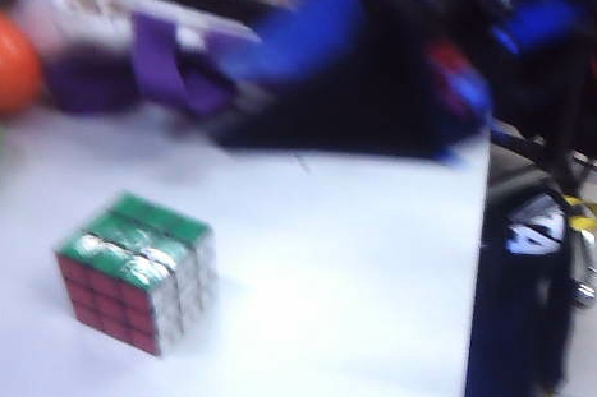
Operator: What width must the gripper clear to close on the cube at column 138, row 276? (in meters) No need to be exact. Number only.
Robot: 0.09
